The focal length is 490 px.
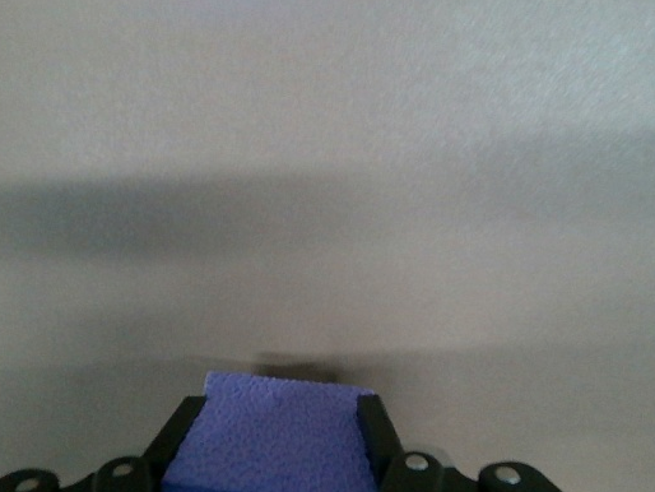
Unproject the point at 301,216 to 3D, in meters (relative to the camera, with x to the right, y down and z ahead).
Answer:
(-0.010, -0.011, 0.181)

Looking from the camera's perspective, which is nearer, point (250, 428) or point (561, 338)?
point (250, 428)

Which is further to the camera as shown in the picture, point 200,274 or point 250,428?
point 200,274

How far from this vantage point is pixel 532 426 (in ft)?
0.628

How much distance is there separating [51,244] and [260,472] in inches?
4.93

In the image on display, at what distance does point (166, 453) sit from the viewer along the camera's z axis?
12.2 centimetres

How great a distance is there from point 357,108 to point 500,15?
0.184ft

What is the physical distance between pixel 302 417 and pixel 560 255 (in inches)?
4.19

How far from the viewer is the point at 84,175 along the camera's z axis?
18.4cm

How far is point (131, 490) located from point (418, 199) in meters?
0.125

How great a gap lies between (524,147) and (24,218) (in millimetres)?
189

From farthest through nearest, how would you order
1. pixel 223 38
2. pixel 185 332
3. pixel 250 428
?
pixel 185 332
pixel 223 38
pixel 250 428

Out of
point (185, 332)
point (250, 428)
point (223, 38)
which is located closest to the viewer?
point (250, 428)

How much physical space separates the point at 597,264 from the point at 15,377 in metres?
0.234

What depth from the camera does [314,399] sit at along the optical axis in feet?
0.529

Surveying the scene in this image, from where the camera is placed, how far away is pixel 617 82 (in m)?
0.165

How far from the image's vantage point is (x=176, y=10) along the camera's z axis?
17.0cm

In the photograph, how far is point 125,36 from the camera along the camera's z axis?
173mm

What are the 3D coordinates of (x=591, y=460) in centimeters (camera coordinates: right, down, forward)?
(10.2, 8.3, 19.2)

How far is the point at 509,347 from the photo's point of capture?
0.610 ft

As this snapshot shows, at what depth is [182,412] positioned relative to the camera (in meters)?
0.144

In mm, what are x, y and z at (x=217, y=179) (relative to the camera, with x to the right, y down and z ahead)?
(-41, -25, 181)

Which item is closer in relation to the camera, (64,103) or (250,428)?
(250,428)
